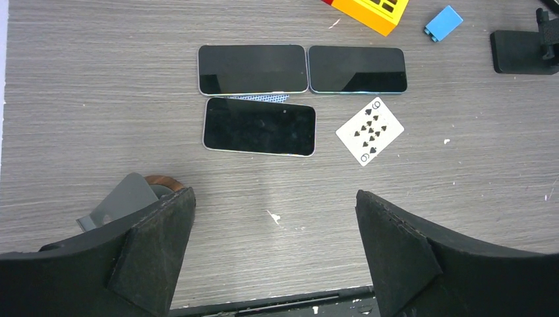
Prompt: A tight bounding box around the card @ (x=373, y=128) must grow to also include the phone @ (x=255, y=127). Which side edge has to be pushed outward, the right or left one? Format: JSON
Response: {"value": "left"}

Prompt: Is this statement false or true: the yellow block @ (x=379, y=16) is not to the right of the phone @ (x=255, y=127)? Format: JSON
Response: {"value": "false"}

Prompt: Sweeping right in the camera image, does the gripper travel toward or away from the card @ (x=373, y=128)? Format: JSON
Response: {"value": "toward"}

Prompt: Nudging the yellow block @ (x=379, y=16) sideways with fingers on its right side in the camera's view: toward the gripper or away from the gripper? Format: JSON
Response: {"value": "toward the gripper"}

